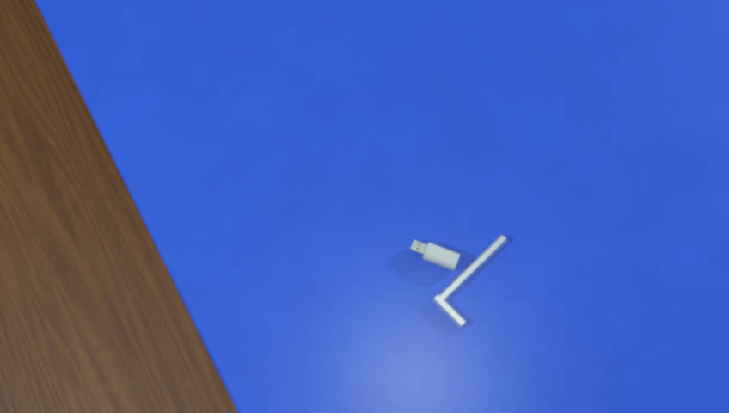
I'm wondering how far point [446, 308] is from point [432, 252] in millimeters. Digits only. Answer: 46
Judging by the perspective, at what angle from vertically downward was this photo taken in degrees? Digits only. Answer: 17
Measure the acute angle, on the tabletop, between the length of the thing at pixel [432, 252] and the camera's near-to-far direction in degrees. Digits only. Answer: 67
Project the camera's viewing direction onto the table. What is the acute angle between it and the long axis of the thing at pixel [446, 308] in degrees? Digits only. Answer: 48
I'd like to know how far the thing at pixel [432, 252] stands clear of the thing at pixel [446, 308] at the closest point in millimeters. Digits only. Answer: 5
